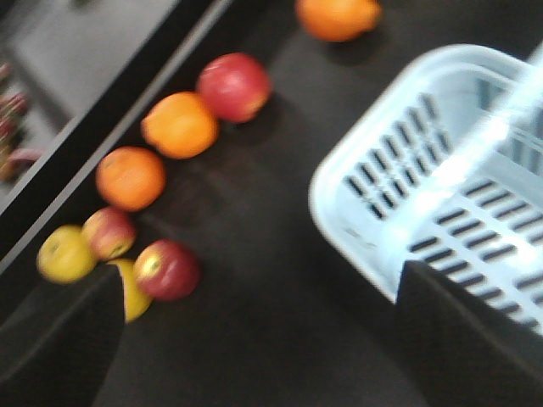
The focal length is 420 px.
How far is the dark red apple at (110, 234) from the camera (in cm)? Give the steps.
True size ≈ 7.2 cm
Edge pixels: (97, 210), (121, 253)
Size in the image = √((121 − 97)² + (253 − 210)²) = 49 px
Depth = focal length × true size ÷ size in the image = 420 × 7.2 ÷ 49 = 61.7 cm
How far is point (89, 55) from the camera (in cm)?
89.0
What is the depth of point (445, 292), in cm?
9.6
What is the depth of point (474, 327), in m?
0.082
